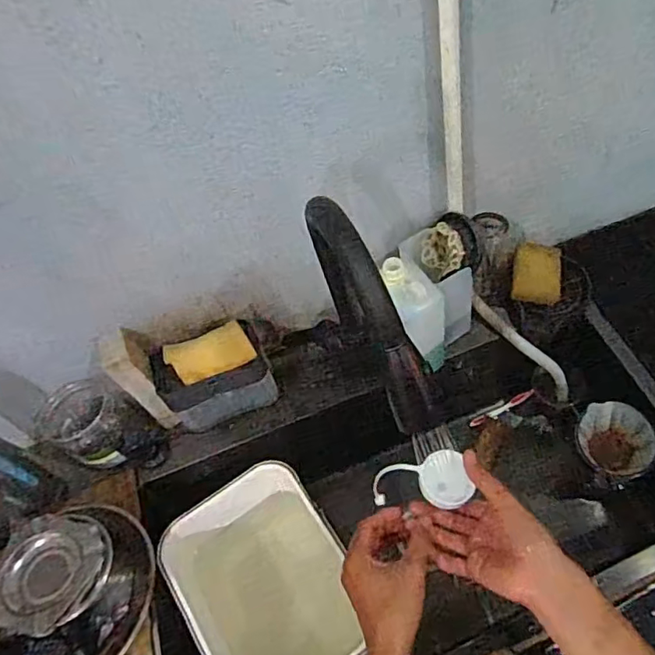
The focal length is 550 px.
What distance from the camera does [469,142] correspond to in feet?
2.298

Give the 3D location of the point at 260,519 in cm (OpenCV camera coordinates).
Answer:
(-9.5, 30.2, 91.3)

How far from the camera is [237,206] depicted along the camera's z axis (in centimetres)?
66.7

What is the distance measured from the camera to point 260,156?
631 millimetres

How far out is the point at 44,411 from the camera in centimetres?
82.6

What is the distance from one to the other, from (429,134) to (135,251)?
1.227 ft

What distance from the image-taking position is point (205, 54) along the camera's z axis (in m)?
0.530

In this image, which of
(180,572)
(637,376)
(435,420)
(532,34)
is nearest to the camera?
(435,420)

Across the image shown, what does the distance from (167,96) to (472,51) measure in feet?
1.062

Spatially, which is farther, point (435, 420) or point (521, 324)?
point (521, 324)

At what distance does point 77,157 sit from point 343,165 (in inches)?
10.77

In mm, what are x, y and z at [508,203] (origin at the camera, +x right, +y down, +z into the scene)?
(280, -190, 806)

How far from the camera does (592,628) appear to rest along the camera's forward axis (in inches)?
18.08

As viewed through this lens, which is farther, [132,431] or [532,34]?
[132,431]

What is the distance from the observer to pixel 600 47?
0.647 meters

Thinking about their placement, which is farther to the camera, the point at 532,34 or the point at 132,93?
the point at 532,34

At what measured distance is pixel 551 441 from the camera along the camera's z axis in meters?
0.929

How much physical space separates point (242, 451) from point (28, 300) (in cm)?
34.0

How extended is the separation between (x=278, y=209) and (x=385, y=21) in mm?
244

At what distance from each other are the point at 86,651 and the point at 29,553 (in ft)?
0.430

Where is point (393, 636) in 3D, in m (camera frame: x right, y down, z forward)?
(0.066, 0.285, 0.513)

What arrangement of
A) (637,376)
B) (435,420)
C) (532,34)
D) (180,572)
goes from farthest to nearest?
1. (180,572)
2. (637,376)
3. (532,34)
4. (435,420)

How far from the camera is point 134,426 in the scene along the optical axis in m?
0.834
